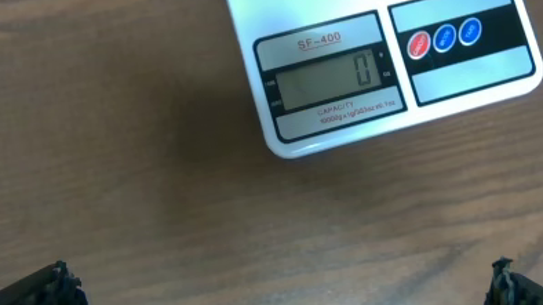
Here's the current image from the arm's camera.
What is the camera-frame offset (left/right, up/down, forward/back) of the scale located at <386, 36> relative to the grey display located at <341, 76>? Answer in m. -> right: 0.024; up: 0.021; forward: 0.003
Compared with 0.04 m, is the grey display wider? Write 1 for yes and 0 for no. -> 0
